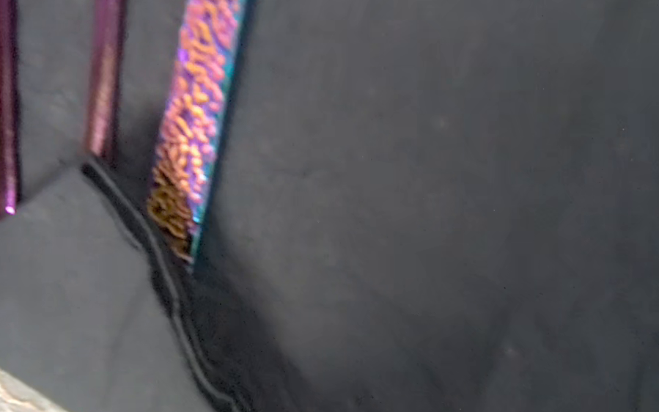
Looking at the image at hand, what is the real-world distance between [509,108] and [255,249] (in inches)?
1.88

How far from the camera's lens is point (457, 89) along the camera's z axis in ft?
0.28

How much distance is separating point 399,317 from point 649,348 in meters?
0.04

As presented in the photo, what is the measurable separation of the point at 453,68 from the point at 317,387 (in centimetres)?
6.1

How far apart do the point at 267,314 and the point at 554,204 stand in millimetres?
52

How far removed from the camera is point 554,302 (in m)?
0.09

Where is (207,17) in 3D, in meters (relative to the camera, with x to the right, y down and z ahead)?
(-0.021, -0.030, 0.085)

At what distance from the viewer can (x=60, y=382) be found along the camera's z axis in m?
0.11

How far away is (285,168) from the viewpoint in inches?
3.64

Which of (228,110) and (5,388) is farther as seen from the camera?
(5,388)

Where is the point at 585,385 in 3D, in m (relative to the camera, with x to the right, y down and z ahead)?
(0.042, 0.030, 0.095)

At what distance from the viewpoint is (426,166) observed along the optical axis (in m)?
0.09

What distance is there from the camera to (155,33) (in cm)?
8.8

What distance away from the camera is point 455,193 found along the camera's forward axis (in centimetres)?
9.0

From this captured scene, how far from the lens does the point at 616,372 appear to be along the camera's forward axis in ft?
0.31

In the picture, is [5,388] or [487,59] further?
[5,388]

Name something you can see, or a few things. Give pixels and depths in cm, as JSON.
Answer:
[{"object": "utensils", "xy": [109, 23], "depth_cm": 8.8}]
